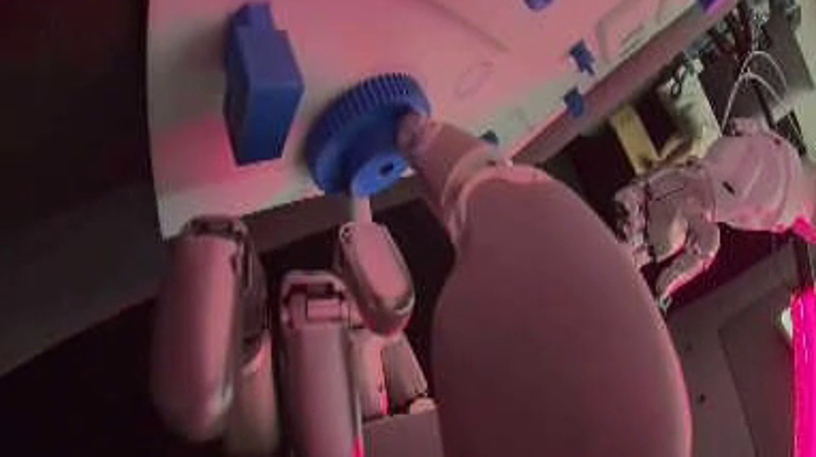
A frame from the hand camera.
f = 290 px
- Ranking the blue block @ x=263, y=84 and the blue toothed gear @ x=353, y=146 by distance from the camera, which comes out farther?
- The blue toothed gear.
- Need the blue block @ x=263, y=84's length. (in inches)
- 1.3 in.
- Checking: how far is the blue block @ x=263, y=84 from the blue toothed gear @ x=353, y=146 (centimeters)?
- 6.6 cm.
